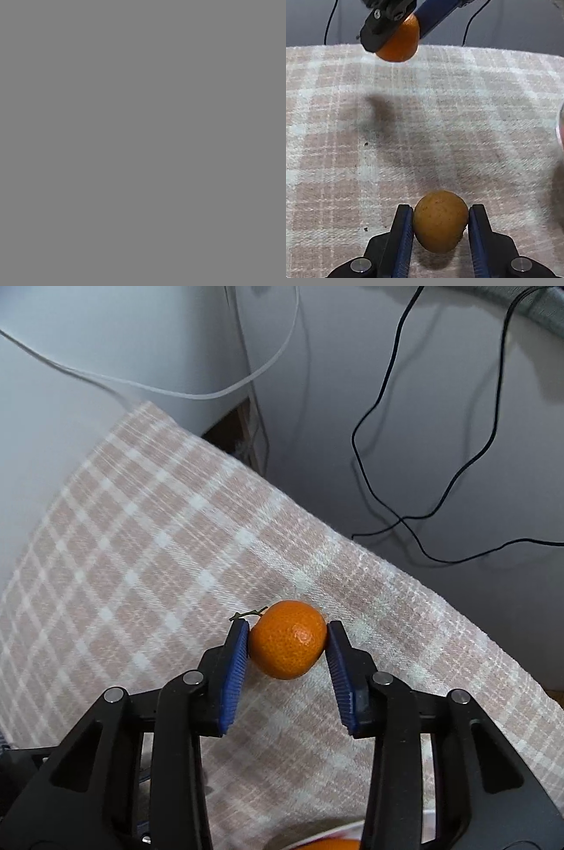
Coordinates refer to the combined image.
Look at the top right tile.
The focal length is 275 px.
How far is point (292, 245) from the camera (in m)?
0.119
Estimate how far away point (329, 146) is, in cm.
16.5
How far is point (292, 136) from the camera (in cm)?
16.4
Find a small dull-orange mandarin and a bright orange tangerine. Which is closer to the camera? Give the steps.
Small dull-orange mandarin: pixel (440, 222), depth: about 12.0 cm
Bright orange tangerine: pixel (398, 42), depth: about 16.7 cm
Depths: 12.0 < 16.7
Answer: small dull-orange mandarin
